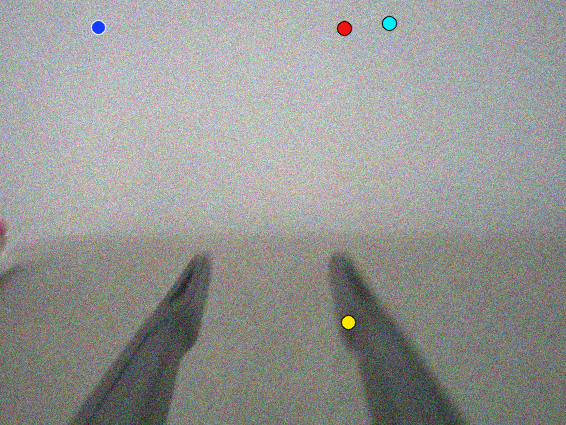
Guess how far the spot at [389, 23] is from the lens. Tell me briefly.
Around 344 mm.

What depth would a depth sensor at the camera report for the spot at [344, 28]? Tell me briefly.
Looks like 355 mm.

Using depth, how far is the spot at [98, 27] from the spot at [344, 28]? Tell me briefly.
350 mm

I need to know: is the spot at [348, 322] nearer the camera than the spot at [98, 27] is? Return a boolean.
True

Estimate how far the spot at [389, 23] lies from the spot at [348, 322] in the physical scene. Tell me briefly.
About 377 mm.

